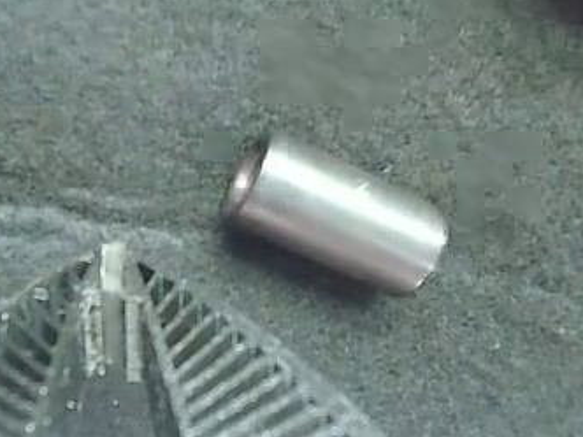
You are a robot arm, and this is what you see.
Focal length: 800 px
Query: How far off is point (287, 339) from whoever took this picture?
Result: 14.2 cm.
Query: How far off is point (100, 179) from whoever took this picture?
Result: 13.1 cm.
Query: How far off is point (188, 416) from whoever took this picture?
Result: 9.4 cm.
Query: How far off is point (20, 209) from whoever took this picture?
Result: 12.7 cm.
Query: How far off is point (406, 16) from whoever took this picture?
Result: 14.4 cm.
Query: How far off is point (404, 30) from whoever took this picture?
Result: 14.4 cm.
